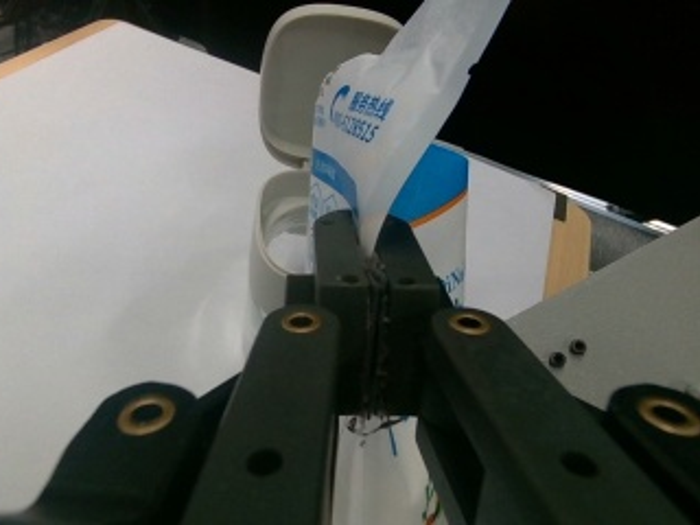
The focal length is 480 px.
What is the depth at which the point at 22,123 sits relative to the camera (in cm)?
37.4

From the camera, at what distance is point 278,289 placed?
0.21m

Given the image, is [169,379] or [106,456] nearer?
[106,456]

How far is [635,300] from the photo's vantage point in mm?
138

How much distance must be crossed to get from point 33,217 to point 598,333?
344 mm

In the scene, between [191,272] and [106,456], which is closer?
[106,456]

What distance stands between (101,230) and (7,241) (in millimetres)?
58

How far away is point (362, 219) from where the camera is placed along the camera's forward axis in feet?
0.38

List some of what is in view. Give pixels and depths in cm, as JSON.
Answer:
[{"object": "pouch", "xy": [377, 121], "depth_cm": 11.1}, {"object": "container", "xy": [283, 235], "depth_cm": 24.5}]

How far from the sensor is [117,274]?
302mm

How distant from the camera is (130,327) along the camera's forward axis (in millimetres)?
280

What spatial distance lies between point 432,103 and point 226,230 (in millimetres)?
273

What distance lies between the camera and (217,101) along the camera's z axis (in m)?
0.45

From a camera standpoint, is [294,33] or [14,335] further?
[14,335]

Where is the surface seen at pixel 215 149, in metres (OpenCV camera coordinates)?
(-0.117, -0.098, 0.404)

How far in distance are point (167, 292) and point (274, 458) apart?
10.73 inches

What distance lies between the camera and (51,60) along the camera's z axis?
44.1cm

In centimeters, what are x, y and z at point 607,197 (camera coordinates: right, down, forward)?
(78.2, -19.8, 148.3)
